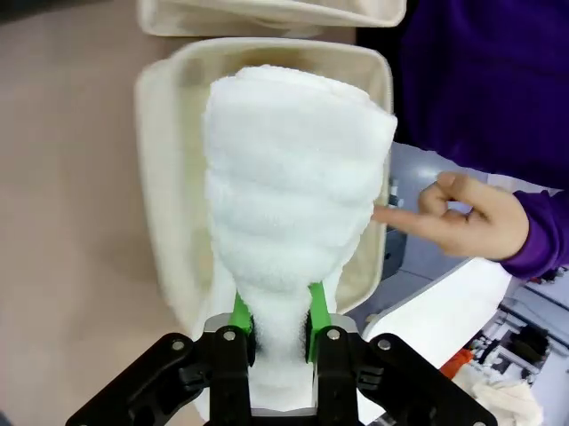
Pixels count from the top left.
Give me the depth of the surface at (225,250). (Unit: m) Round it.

0.12m

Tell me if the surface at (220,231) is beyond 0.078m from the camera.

yes

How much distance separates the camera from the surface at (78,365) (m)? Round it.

0.32m

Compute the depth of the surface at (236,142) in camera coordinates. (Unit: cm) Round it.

11cm

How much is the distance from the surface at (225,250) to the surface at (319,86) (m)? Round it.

0.07m

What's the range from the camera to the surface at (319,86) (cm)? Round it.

11cm

